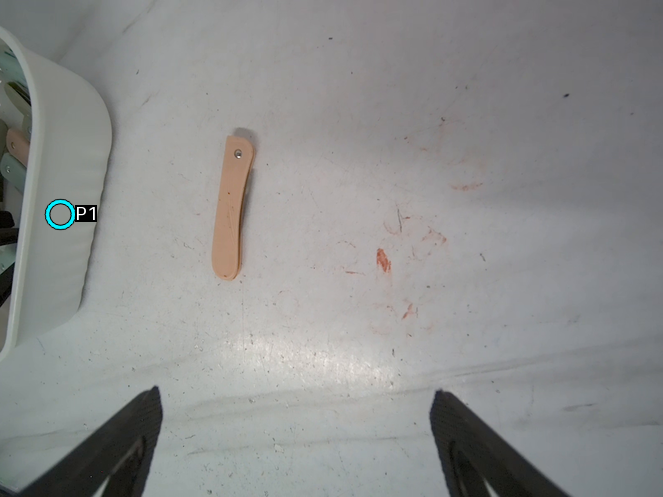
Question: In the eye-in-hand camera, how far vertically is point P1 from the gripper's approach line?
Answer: Roughly 1.5 cm up.

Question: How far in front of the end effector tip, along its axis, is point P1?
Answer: 13.5 cm forward.

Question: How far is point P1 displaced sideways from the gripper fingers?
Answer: Best guess: 18.0 cm to the left.

